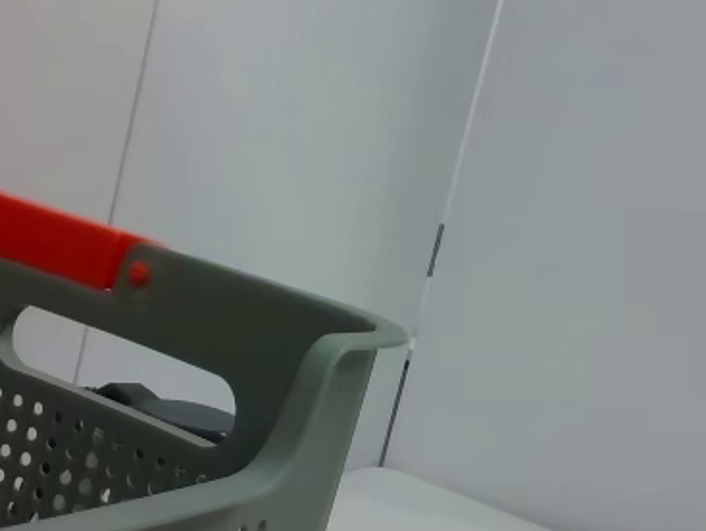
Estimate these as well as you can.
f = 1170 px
- What distance is point (612, 56) from the camera at?
- 35.3in
- distance camera point (447, 358)
- 36.9in
- What is the distance between the camera and point (174, 289)?
- 16.5in
- What's the camera's distance to point (166, 408)?
- 18.9in
- Along the viewing direction, how far away is point (89, 378)?
- 24.4in
- What's the distance to point (126, 478) from the camera position?
- 16.6in
- Given 20in, is point (520, 268) nearer the camera than that?
- no
